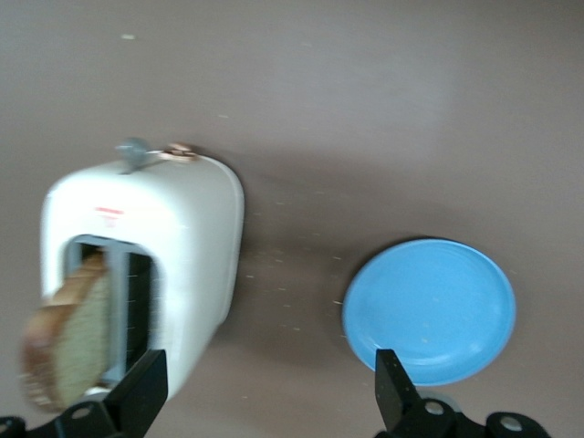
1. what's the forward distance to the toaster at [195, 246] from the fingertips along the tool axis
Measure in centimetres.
Ignoring sideways offset, the toaster at [195, 246] is ahead of the fingertips along the gripper's axis by 13.0 cm.
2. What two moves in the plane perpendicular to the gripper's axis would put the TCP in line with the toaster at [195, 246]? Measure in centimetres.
The alignment correction needed for the toaster at [195, 246] in the tool frame is 7.2 cm left and 3.1 cm up.
